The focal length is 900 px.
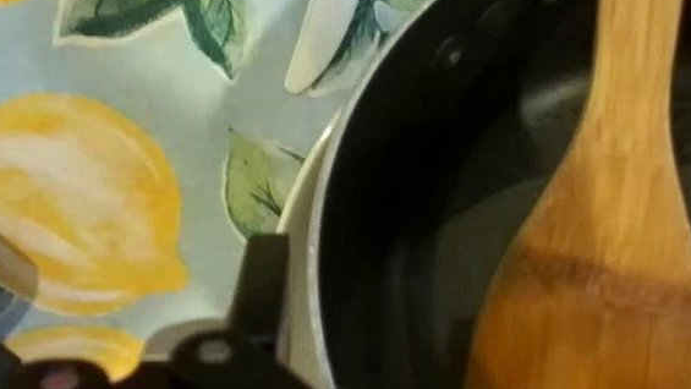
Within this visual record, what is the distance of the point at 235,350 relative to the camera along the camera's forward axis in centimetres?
11.8

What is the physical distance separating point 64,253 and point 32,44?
0.068 m

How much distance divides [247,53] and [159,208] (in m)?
0.058

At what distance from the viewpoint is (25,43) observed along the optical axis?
0.926ft

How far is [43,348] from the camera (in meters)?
0.295

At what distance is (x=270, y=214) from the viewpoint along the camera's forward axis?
29.8 cm

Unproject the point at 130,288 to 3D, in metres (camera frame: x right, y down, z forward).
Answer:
(-0.070, 0.030, 0.295)

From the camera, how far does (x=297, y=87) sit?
0.960 ft

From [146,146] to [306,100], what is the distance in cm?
5.4

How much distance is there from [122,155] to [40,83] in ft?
0.112

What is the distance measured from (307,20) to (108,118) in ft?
0.235

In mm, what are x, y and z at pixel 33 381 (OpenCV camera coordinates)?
(-38, 23, 110)

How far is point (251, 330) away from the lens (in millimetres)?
127

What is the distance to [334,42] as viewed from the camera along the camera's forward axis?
0.957ft

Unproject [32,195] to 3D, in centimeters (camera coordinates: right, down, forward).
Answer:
(-10.0, 0.0, 28.8)

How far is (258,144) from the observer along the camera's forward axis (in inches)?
11.56

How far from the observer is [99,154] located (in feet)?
0.948
